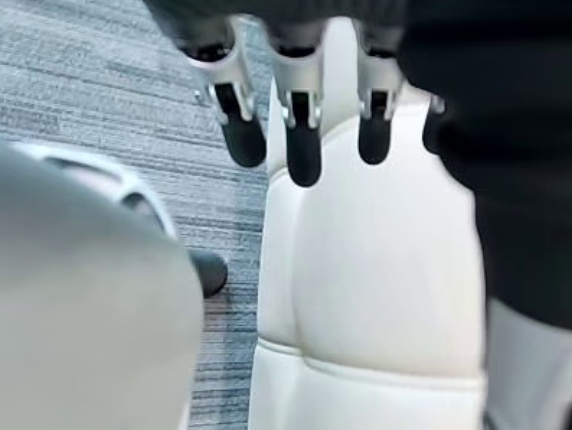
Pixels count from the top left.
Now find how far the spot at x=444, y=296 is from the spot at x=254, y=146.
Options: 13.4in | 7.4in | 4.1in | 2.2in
7.4in
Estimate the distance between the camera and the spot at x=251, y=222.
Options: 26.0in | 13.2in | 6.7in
26.0in
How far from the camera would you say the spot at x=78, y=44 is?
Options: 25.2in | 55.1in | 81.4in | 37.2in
25.2in
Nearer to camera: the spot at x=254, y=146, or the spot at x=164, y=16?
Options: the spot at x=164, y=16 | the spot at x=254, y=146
the spot at x=164, y=16
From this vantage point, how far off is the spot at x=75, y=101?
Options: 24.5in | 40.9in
24.5in
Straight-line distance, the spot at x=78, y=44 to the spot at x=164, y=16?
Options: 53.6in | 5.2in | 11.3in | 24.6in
24.6in
